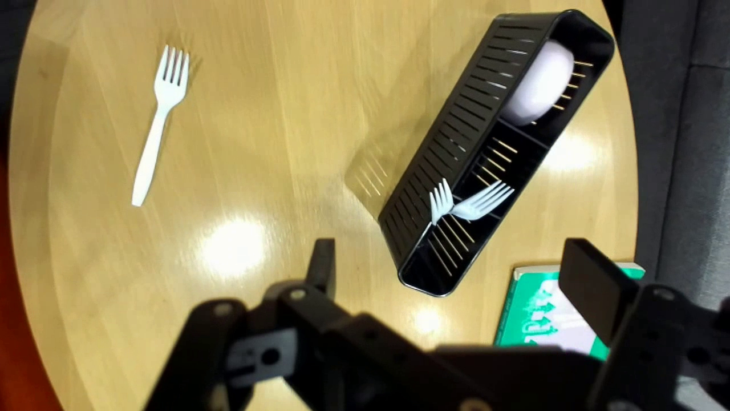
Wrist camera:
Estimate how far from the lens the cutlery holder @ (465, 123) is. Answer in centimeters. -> Along the camera's viewing axis, the cutlery holder @ (465, 123) is 37.8 cm out.
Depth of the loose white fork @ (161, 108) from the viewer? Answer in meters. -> The loose white fork @ (161, 108) is at a depth of 0.372 m.
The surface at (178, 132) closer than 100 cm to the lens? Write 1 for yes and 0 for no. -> 1
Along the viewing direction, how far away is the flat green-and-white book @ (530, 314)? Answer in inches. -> From where the picture was taken, the flat green-and-white book @ (530, 314) is about 23.1 in away.
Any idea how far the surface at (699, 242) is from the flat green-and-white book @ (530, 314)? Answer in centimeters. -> In the real scene, the surface at (699, 242) and the flat green-and-white book @ (530, 314) are separated by 47.0 cm, point to point.
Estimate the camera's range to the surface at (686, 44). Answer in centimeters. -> The depth of the surface at (686, 44) is 72.6 cm.
